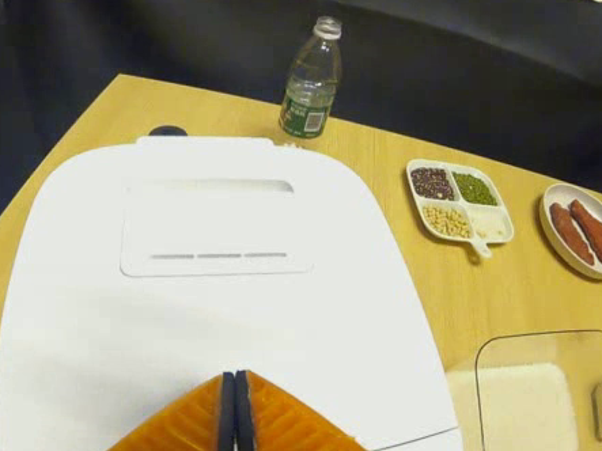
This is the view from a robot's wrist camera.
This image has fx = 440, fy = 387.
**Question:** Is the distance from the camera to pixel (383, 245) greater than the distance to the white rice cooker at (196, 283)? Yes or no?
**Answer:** Yes.

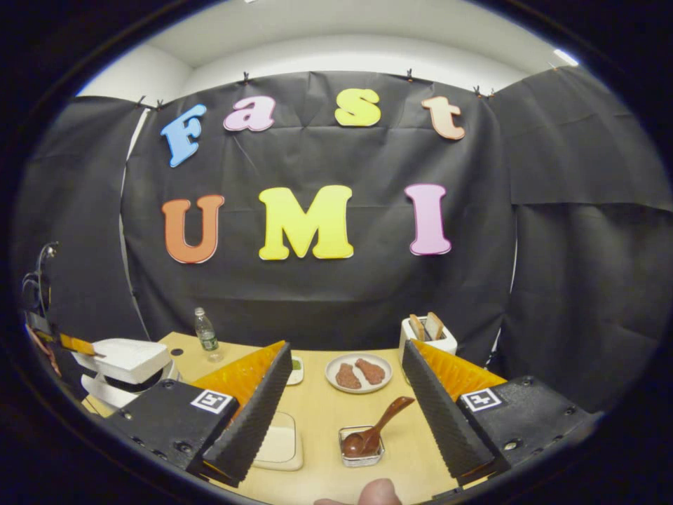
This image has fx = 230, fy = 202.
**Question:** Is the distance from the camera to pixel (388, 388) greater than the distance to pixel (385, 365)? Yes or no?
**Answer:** No.

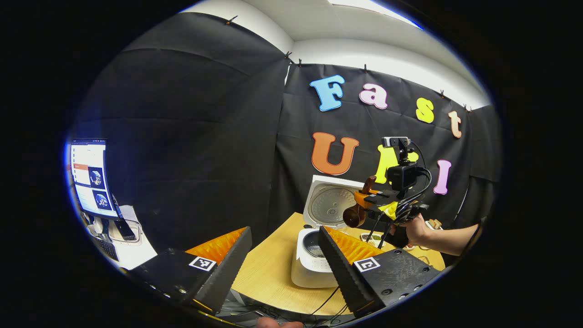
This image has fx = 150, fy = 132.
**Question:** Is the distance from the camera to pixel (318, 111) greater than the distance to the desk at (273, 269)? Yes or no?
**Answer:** Yes.

